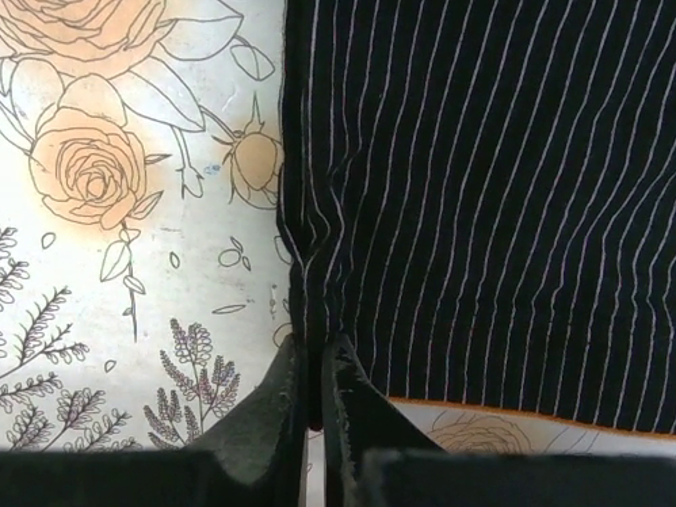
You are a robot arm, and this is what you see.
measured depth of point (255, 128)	13.5 cm.
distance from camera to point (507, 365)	17.0 cm.
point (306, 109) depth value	13.4 cm.
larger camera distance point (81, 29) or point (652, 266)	Point (652, 266).
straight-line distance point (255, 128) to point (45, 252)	5.9 cm.
